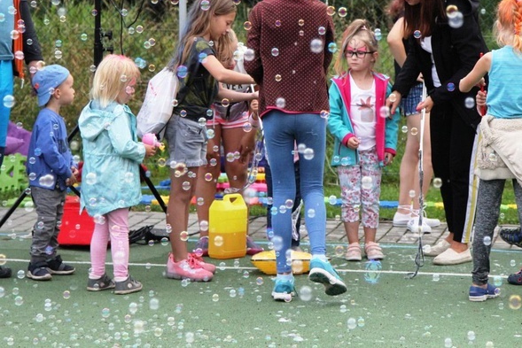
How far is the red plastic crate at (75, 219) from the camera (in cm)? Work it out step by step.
Edge pixels: (77, 196), (67, 246)
Physical span ≈ 33.1 cm
Apparent span = √((77 − 67)² + (246 − 196)²) = 51 px
Focal length ≈ 1790 px
Depth = focal length × physical span ÷ apparent span = 1790 × 33.1 ÷ 51 = 1161.7 cm
